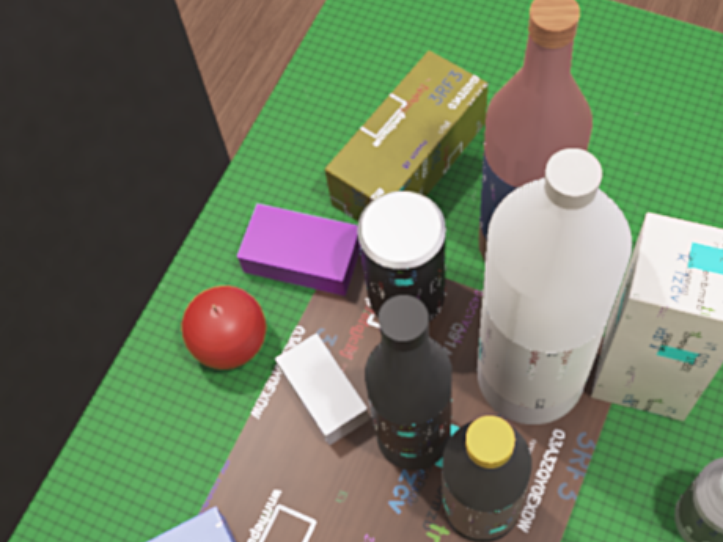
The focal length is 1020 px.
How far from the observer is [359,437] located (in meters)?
0.822

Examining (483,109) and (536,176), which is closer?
(536,176)

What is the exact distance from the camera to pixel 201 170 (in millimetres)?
1631

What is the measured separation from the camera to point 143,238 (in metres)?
1.526

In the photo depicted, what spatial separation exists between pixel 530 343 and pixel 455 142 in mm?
286

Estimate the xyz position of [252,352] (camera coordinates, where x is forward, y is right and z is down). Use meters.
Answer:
(0.829, -0.088, 0.066)

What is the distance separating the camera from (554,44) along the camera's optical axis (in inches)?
24.77

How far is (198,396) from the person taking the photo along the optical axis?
85.1cm

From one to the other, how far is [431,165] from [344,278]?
126 millimetres

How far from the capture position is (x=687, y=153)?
92.1cm

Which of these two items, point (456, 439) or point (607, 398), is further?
point (607, 398)

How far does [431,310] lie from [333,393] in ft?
0.349

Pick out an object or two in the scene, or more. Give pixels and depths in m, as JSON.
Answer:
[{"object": "bottle", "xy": [409, 387], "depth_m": 0.664}]

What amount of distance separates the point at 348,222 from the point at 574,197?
383 millimetres

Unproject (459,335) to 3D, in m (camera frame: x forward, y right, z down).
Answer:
(0.855, 0.082, 0.054)

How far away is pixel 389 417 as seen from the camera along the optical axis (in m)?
0.699

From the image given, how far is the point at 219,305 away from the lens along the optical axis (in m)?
0.817

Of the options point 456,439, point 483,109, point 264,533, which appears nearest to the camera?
point 456,439
